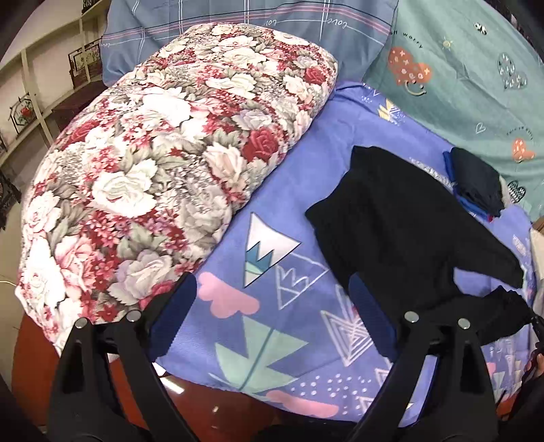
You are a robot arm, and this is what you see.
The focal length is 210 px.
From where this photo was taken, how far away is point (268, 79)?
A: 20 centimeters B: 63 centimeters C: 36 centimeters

C

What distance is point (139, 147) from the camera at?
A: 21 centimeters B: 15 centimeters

A

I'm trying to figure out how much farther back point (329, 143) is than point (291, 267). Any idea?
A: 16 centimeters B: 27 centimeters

A

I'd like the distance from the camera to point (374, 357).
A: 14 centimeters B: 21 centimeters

B

